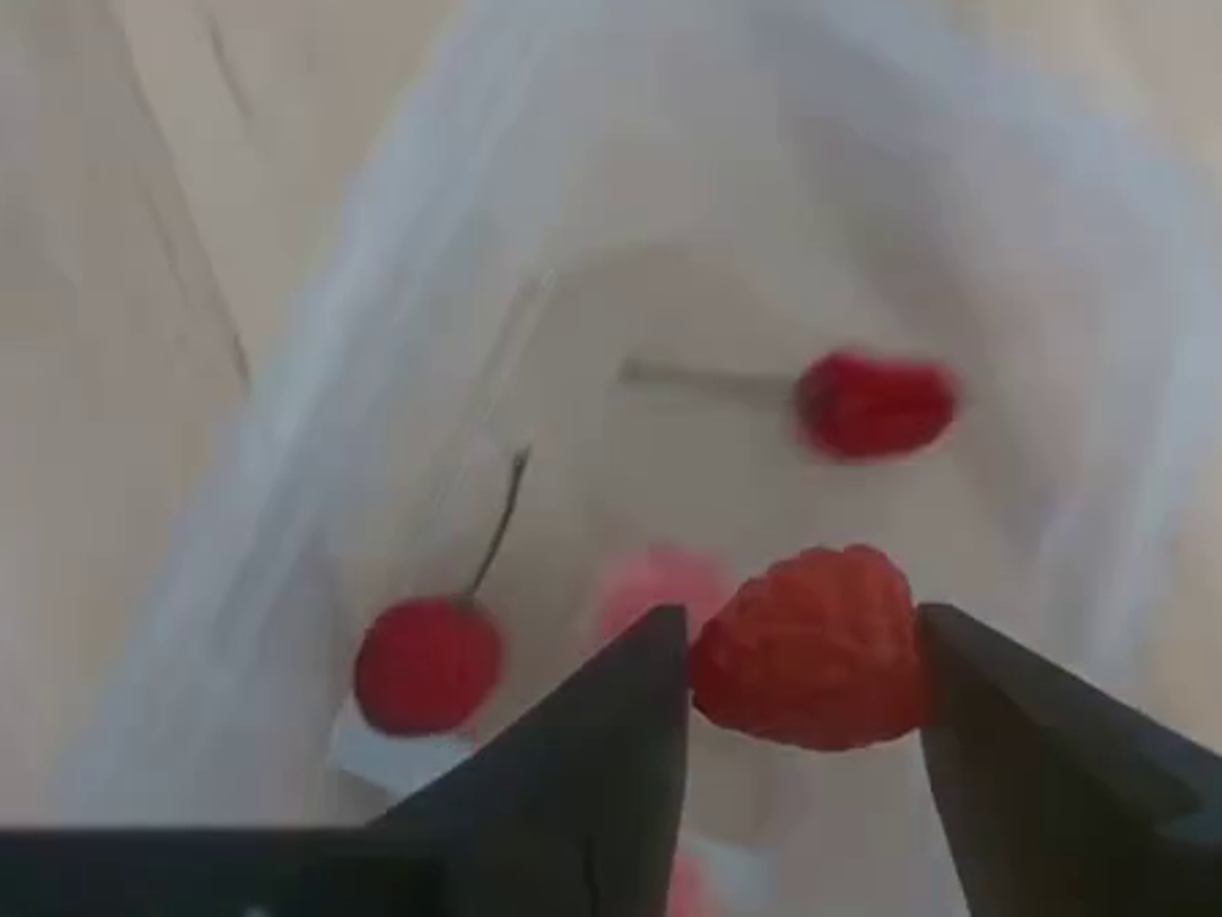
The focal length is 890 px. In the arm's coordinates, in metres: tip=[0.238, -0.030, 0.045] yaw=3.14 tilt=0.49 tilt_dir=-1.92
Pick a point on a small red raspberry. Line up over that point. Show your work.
Small red raspberry: pixel (809, 643)
Where the gripper would land: (813, 631)
Gap right in the picture ≈ -0.004 m
Gap up in the picture ≈ 0.000 m
Picture right, in the arm's axes = (cos(yaw), sin(yaw)) = (cos(3.14), sin(3.14)) = (-1.000, 0.002)
Picture up, in the arm's axes = (-sin(yaw), cos(yaw)) = (-0.002, -1.000)
Move = gap right × picture right + gap up × picture up = -0.004 × (-1.000, 0.002) + 0.000 × (-0.002, -1.000) = (0.004, 0.000) m
Goal = tip + move = (0.238, -0.030) + (0.004, 0.000) = (0.242, -0.030) m
Distance to move = √(0.004² + 0.000²) = 0.004 m
Lined up already (within 0.02 m)? 0.004 < 0.02, so yes
